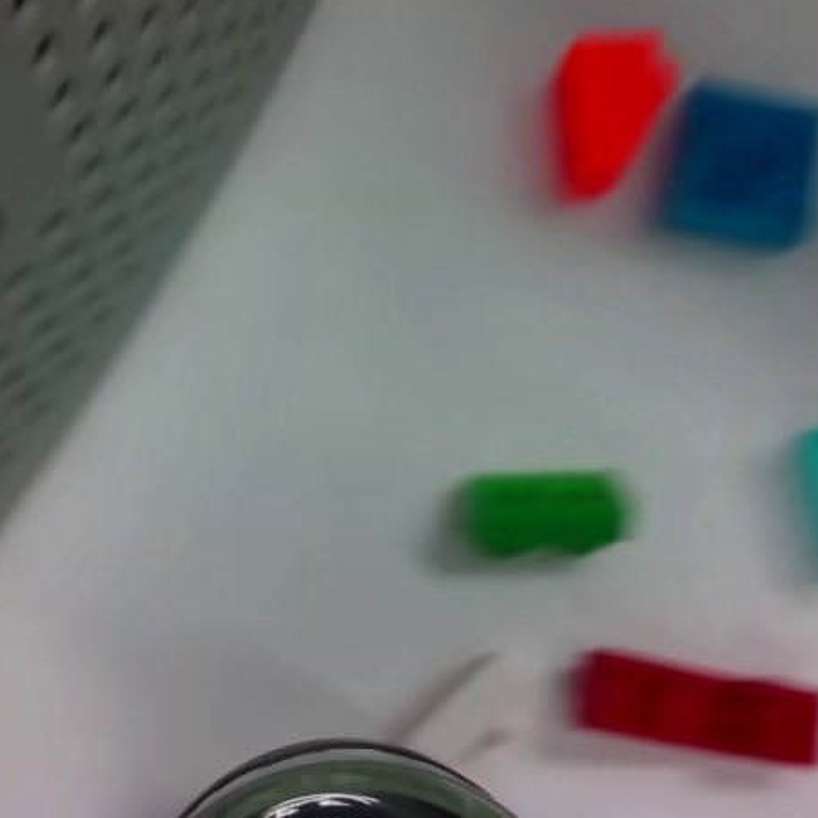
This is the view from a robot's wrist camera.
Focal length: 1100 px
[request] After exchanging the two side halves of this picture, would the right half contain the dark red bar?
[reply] no
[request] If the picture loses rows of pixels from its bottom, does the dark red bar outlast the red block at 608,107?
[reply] no
